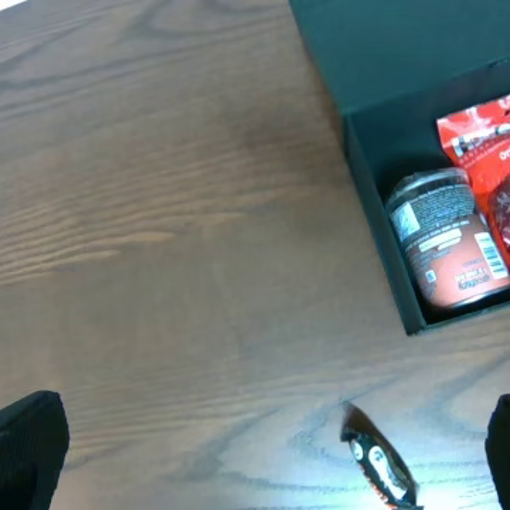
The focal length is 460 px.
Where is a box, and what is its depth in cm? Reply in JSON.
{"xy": [418, 58], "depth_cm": 37.8}
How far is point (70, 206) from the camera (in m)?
0.487
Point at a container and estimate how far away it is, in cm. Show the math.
Pixel: (456, 262)
Opposite edges: (419, 173), (473, 303)
Size in the image = sqrt((473 - 419)^2 + (303 - 173)^2) = 141 px
Actual size ≈ 10.7 cm
Distance from the camera = focal length * actual size / size in the image = 460 * 10.7 / 141 = 34.9 cm
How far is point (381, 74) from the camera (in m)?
0.380
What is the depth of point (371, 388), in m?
0.397
